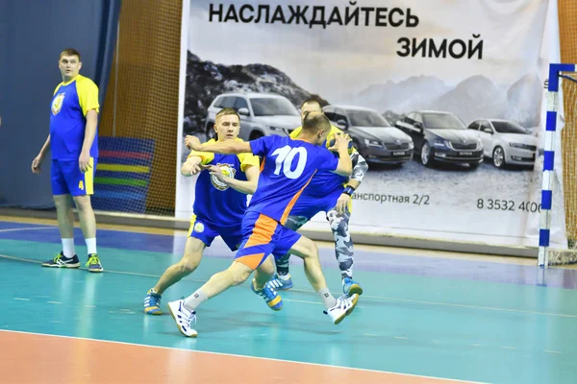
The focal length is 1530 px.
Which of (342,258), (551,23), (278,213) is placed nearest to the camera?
(278,213)

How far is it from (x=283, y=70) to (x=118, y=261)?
6624 millimetres

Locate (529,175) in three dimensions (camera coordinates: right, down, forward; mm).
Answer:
(3258, -228, 20697)

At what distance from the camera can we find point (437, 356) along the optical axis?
995cm

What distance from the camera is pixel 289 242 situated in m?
10.9

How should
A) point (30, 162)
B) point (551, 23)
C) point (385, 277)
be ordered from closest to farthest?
point (385, 277) < point (551, 23) < point (30, 162)

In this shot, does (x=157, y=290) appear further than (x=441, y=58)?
No

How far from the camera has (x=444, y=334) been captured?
37.2 ft

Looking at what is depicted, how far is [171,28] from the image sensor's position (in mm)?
24651

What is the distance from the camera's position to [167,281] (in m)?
11.6

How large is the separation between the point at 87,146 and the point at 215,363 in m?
6.21

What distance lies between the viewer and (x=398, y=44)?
845 inches

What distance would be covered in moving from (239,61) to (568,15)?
5.00 m

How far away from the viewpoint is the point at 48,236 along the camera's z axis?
64.0 ft

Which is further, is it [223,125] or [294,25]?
[294,25]

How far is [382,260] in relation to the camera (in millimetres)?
18920

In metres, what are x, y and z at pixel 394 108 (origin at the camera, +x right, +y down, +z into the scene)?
(1.49, -1.16, 21.41)

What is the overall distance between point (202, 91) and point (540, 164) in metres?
5.41

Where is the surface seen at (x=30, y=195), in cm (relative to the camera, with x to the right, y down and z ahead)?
(-412, 5, 2443)

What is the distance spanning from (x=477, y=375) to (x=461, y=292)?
5.95 m

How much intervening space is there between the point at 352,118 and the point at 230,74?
2175mm

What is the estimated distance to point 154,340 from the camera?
995 cm

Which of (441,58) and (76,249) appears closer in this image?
(76,249)
